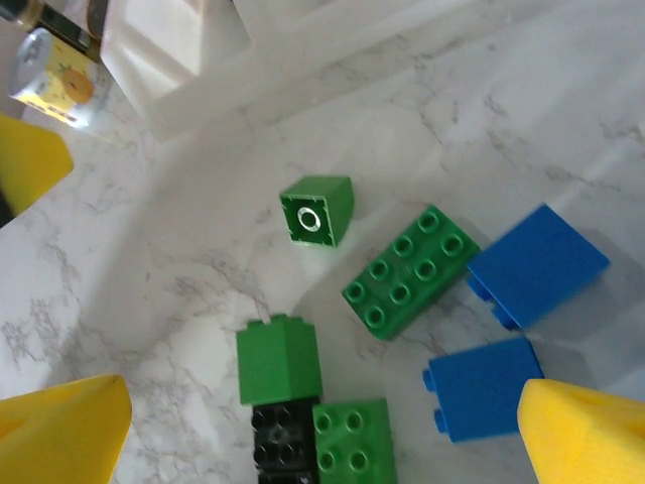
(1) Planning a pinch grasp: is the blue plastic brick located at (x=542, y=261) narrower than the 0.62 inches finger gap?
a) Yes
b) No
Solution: b
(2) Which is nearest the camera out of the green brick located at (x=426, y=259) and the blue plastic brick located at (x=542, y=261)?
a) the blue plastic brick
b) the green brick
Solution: a
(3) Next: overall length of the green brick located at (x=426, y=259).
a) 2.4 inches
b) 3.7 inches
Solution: a
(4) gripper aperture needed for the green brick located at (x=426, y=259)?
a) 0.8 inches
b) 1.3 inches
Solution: b
